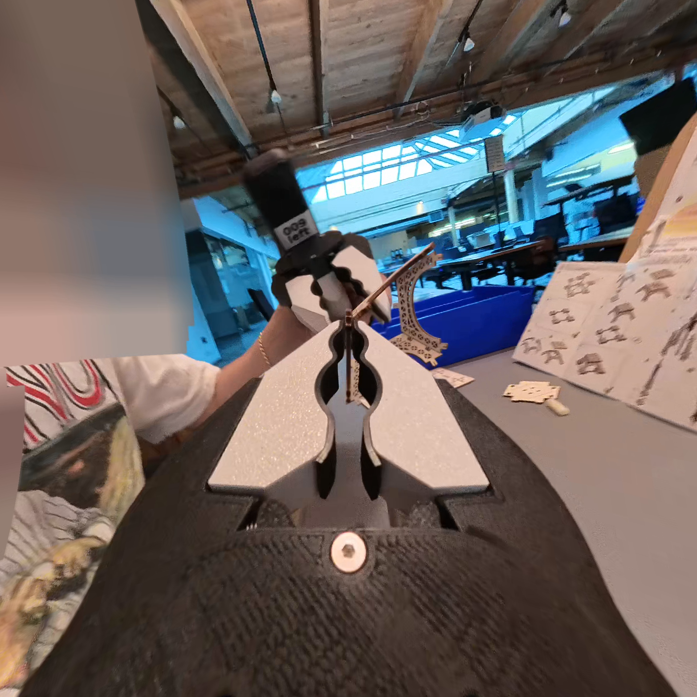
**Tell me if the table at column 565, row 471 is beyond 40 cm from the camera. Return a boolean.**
false

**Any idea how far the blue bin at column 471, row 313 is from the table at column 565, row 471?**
~31.7 cm

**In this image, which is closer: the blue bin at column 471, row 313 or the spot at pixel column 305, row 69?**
the blue bin at column 471, row 313

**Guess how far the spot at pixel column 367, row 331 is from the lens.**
About 12.0 cm from the camera.

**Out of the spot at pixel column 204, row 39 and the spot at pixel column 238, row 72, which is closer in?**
The closer one is the spot at pixel column 204, row 39.

